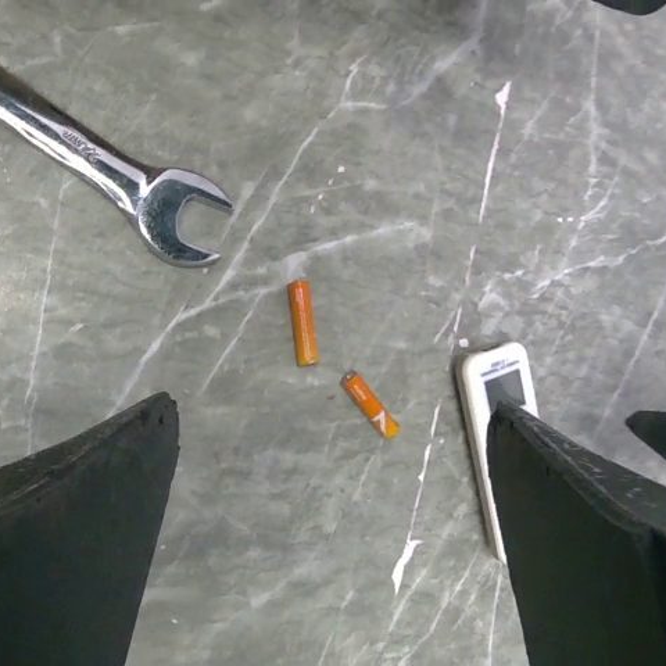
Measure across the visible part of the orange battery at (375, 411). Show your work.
Real span ≈ 4.5 cm
Opposite edges: (345, 373), (394, 436)
Span in pixels = √((394 - 345)² + (436 - 373)²) = 80 px
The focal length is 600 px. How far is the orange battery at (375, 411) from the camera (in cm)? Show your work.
Depth = focal length · real span / span in pixels = 600 · 4.5 / 80 = 33.8 cm
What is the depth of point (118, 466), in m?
0.11
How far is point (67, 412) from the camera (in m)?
0.26
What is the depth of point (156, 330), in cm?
27.6
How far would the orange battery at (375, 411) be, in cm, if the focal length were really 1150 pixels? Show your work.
Depth = focal length · real span / span in pixels = 1150 · 4.5 / 80 = 64.7 cm
